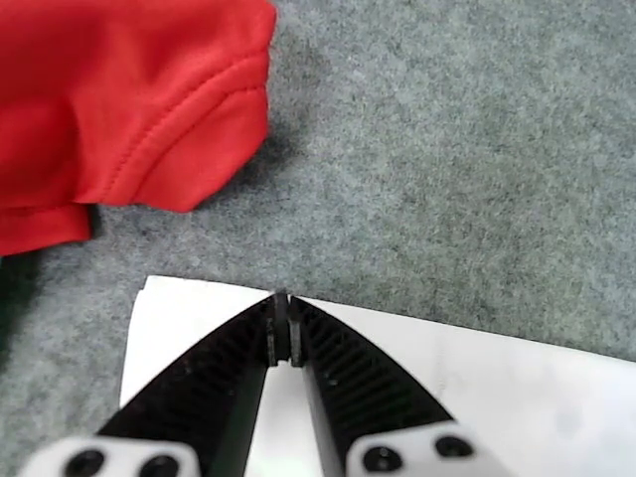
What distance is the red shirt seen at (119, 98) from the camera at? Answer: Approximately 4.4 inches.
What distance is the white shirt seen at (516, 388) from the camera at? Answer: Approximately 5.6 inches.
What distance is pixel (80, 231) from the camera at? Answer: Approximately 5.3 inches.
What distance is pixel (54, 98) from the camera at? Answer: Approximately 4.4 inches.
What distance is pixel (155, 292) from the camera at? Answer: Approximately 5.6 inches.
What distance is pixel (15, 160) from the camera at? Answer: Approximately 4.4 inches.
